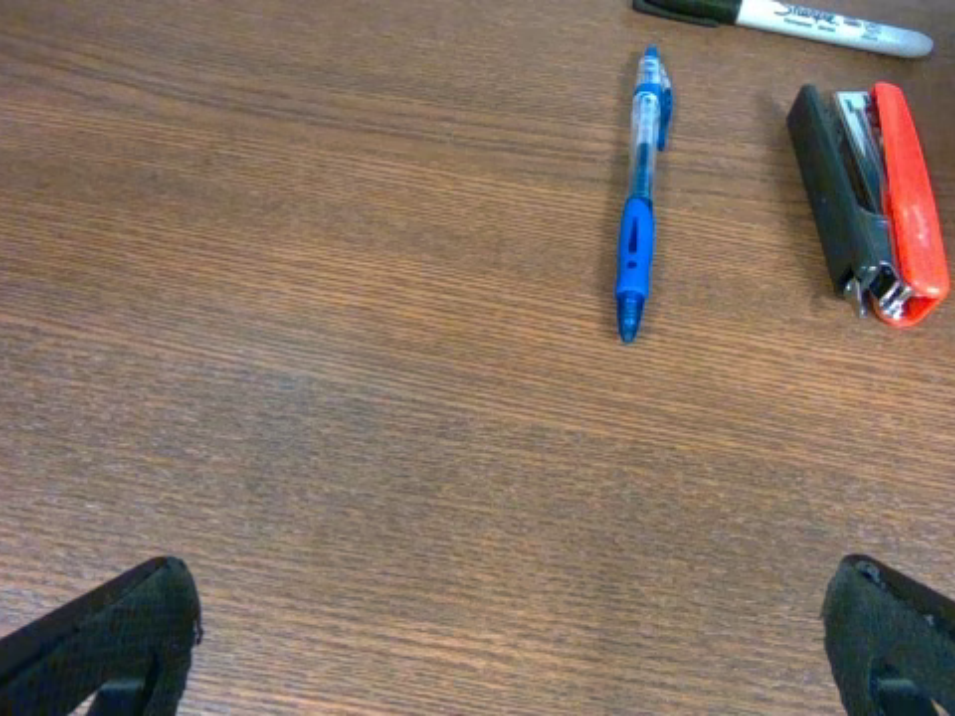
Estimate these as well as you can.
Relative to where the jaws point in the wrist view, the blue pen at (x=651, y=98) is 53 mm up.
Along the gripper's pointing direction, the blue pen lies ahead of the fingertips by 205 mm.
Measured left/right from the fingertips, the blue pen sits 53 mm to the right.
